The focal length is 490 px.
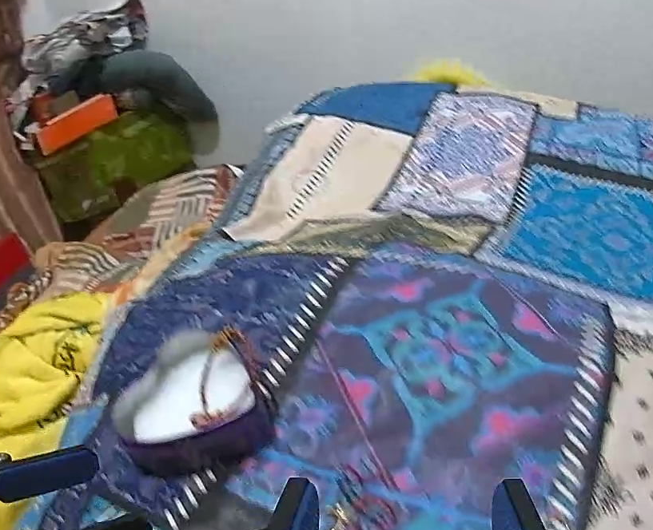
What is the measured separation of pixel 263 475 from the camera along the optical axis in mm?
261

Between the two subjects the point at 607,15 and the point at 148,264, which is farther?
the point at 607,15

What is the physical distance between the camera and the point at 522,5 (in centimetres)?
117.1

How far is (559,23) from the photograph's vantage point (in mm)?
1152

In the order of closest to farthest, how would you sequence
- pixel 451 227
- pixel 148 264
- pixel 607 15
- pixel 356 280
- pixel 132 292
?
pixel 356 280 → pixel 451 227 → pixel 132 292 → pixel 148 264 → pixel 607 15

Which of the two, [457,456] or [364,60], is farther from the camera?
[364,60]

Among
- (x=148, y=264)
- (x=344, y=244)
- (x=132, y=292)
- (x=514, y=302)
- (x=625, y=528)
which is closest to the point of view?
(x=625, y=528)

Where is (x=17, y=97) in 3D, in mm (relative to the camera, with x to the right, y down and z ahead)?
(-1278, -755, 1670)

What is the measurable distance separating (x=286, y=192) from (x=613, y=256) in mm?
419

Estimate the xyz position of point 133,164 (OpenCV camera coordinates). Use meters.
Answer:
(-0.670, -0.372, 1.606)

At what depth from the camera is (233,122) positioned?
1.782 m

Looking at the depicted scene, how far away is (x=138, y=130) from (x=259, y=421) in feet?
5.205

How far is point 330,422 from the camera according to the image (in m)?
0.285

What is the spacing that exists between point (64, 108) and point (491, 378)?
5.404 feet

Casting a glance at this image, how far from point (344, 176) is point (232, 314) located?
1.187ft

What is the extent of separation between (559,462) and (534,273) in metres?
0.202

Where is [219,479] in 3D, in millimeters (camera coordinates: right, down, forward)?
(-65, 121, 263)

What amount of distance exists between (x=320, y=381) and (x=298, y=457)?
5.6 centimetres

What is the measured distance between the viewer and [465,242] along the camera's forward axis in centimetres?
45.3

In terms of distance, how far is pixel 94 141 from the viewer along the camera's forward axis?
1.466 m

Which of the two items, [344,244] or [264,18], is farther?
[264,18]

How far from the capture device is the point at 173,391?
30.8cm

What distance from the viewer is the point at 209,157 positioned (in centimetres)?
191.7
